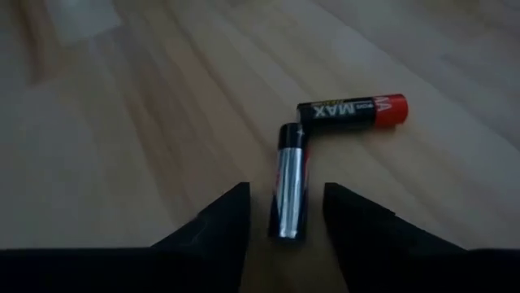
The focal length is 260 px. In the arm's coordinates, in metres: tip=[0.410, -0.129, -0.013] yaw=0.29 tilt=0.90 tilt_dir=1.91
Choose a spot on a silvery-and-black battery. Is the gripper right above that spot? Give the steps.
Silvery-and-black battery: at (292, 189)
Where the gripper would land: (288, 192)
Gap right in the image ≈ 0.001 m
Gap up in the image ≈ -0.002 m
Image right, in the arm's axes = (cos(yaw), sin(yaw)) = (cos(0.29), sin(0.29)) = (0.958, 0.286)
Image up, in the arm's axes = (-sin(yaw), cos(yaw)) = (-0.286, 0.958)
Move = gap right × image right + gap up × image up = 0.001 × (0.958, 0.286) + (-0.002) × (-0.286, 0.958) = (0.002, -0.002) m
Target = tip + move = (0.410, -0.129) + (0.002, -0.002) = (0.412, -0.131) m
Length of the move = √(0.002² + (-0.002)²) = 0.003 m
Lined up (within 0.02 m)? 0.003 < 0.02, so yes
